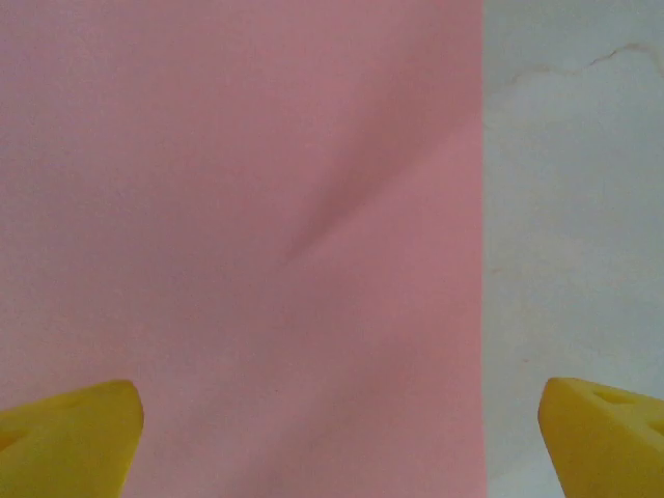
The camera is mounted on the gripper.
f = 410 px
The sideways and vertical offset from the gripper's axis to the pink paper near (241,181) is 0.026 metres to the left and 0.042 metres up.
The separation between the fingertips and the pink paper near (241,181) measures 0.059 metres.
